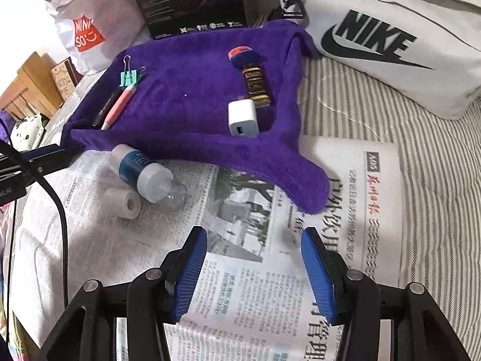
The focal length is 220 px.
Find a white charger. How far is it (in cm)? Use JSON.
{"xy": [242, 118], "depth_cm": 19.6}
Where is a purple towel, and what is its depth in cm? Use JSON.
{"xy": [192, 103], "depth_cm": 25.6}
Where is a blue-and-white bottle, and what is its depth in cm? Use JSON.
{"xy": [145, 171], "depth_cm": 18.2}
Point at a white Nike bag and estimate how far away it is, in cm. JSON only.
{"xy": [393, 31], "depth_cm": 16.4}
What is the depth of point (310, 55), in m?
0.27
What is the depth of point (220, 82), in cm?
26.6
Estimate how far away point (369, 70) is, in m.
0.23
